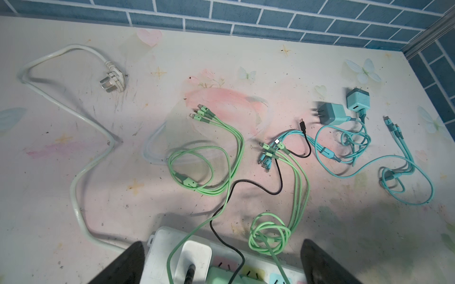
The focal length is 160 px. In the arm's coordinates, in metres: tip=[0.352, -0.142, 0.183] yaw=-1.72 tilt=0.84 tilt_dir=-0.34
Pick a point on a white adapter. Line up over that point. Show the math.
White adapter: at (194, 255)
Spot straight below the gripper: (196, 229)
Offset right in the image ≈ -0.007 m
Offset up in the image ≈ -0.019 m
Image right, in the arm's axes = (cos(yaw), sin(yaw)) = (cos(-1.72), sin(-1.72)) = (-0.149, -0.989)
Image up, in the arm's axes = (-sin(yaw), cos(yaw)) = (0.989, -0.149)
Move = offset right * image right + offset up * image up = -0.007 * (-0.149, -0.989) + (-0.019) * (0.989, -0.149) = (-0.018, 0.010) m
Target = tip + move = (0.352, -0.142) + (-0.018, 0.010) = (0.334, -0.132) m
Distance to move = sqrt((-0.018)^2 + 0.010^2) = 0.021 m
Lined up before the move (within 0.02 m)? 0.021 >= 0.02, so no
